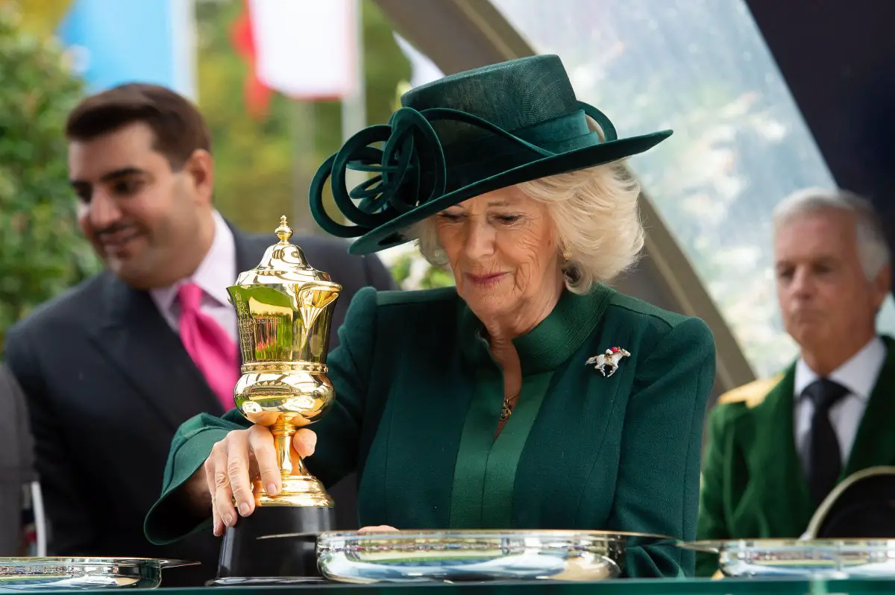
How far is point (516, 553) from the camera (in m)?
2.764
